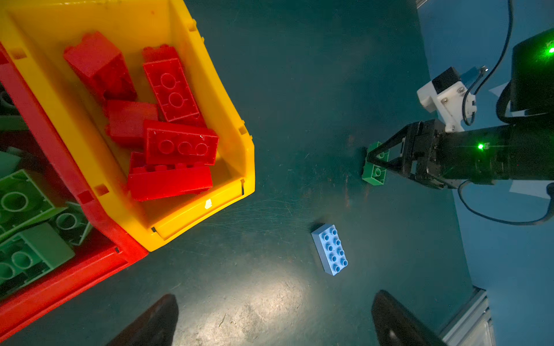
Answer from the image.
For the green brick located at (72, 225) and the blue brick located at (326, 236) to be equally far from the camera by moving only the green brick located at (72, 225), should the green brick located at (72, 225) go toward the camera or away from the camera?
away from the camera

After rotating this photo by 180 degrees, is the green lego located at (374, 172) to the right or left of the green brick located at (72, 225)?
left

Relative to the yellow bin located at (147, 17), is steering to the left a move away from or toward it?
toward

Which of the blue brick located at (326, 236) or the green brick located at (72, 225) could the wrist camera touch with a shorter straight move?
the green brick

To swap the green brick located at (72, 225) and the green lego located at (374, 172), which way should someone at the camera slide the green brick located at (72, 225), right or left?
right

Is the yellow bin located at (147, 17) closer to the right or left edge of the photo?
left

